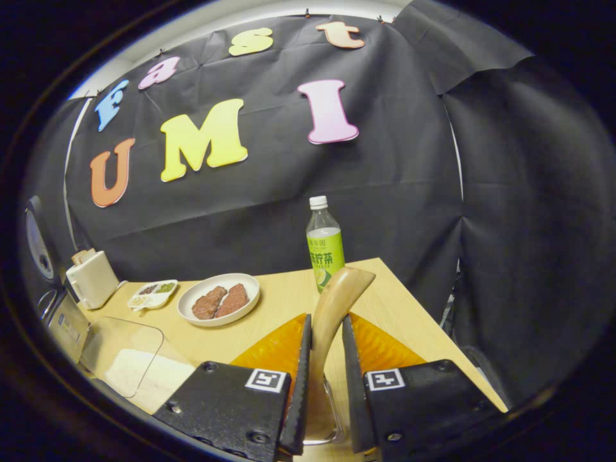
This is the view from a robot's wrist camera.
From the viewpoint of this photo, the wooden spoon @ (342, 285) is 12.7 centimeters away.
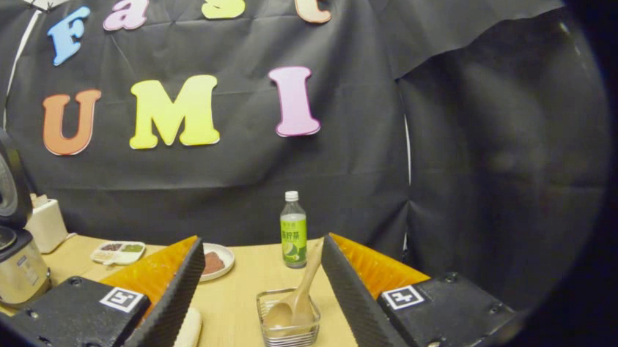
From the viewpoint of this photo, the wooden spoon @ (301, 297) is 29.4 centimeters away.
